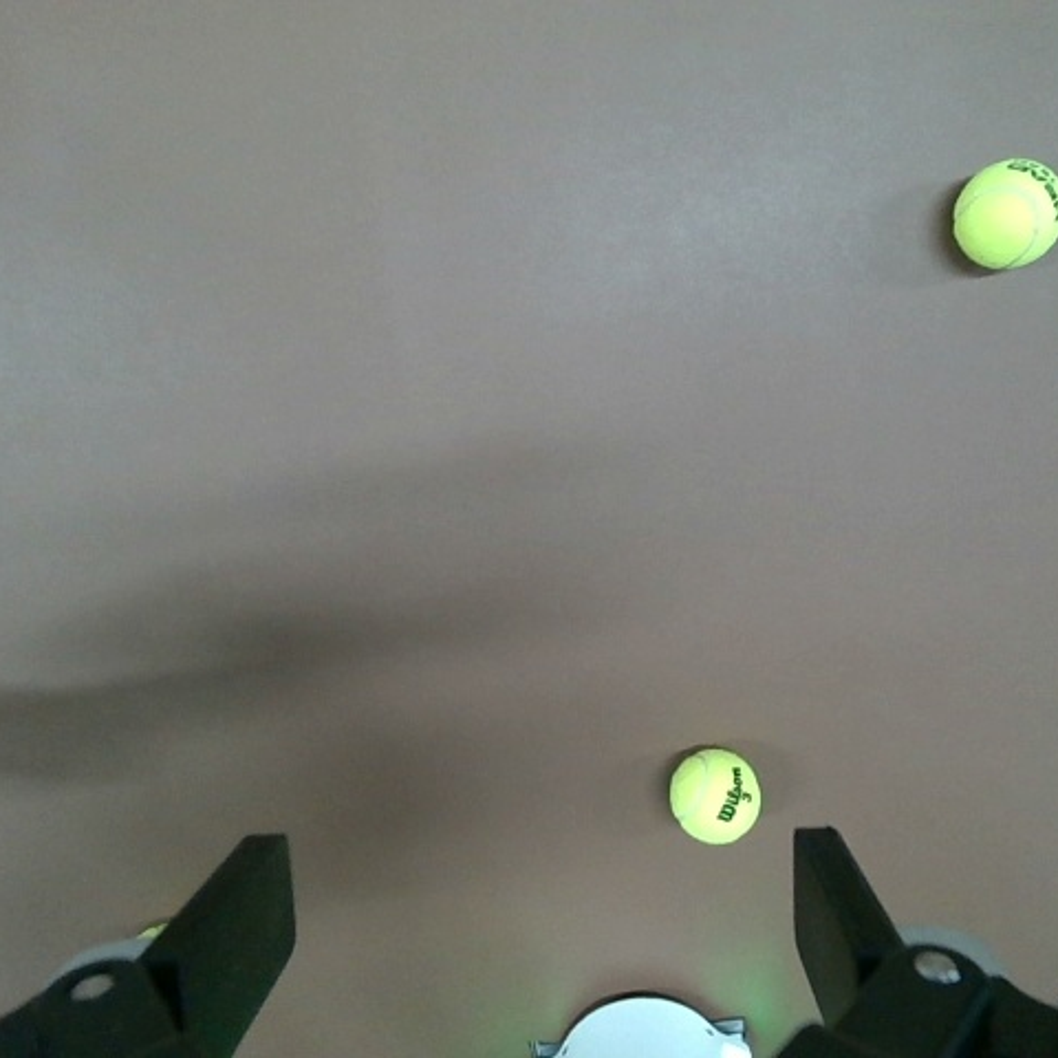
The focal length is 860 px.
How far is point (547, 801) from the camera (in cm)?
68.7
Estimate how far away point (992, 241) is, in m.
0.541
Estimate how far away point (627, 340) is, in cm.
59.6
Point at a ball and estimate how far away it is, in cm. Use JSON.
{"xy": [1015, 208], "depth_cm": 52.6}
